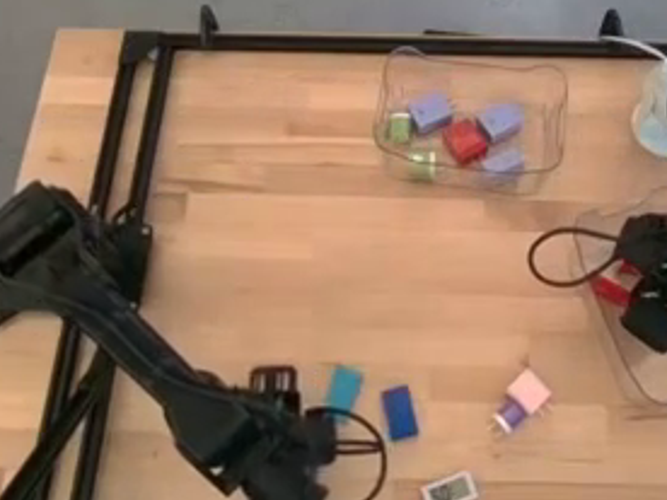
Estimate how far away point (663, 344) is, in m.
0.858
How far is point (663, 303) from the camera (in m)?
0.889
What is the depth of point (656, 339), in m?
0.858
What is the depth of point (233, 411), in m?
0.711
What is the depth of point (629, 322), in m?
0.864
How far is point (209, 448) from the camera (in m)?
0.702
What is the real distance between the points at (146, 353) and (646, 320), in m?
0.525
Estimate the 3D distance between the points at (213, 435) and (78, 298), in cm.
17.8
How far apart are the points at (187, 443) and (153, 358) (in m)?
0.086
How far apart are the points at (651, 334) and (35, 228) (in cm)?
63.4
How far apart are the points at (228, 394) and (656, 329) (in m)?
0.464
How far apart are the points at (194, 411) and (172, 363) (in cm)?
5.0
